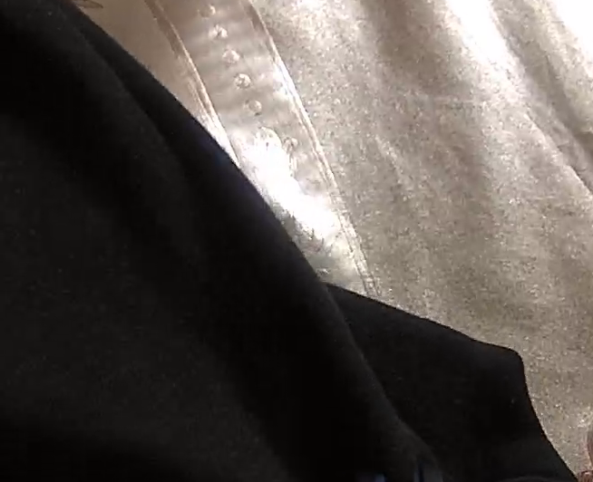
Q1. how far away is the surface at [556, 32] from the camera in this shot
Measure in cm.
A1. 26.1cm

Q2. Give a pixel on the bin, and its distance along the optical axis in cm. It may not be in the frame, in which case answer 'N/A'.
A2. N/A

